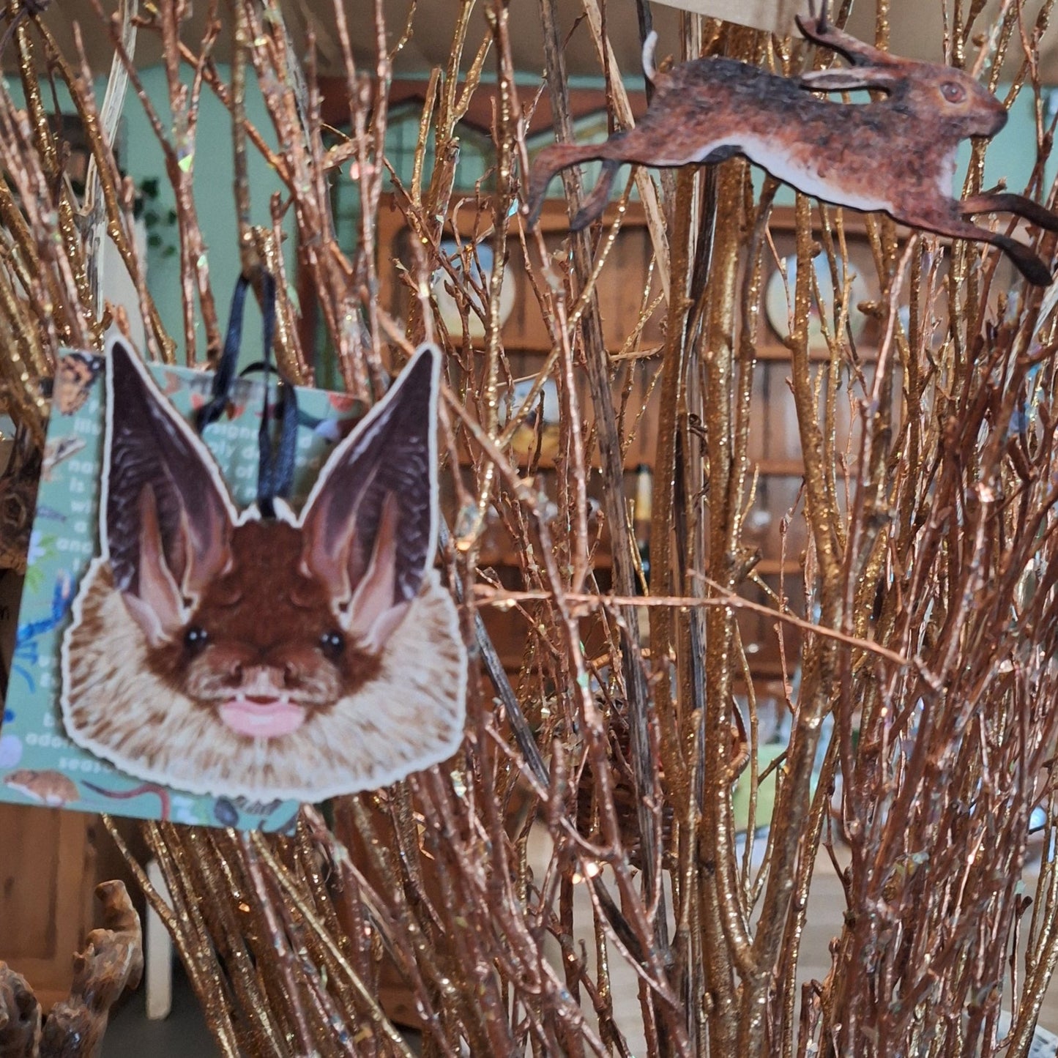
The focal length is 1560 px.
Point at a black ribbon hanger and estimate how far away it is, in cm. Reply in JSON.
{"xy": [288, 399], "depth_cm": 31.2}
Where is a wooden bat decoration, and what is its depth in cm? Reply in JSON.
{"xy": [268, 608], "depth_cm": 31.2}
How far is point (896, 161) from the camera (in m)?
0.323
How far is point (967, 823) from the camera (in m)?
0.384
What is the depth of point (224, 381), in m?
0.311
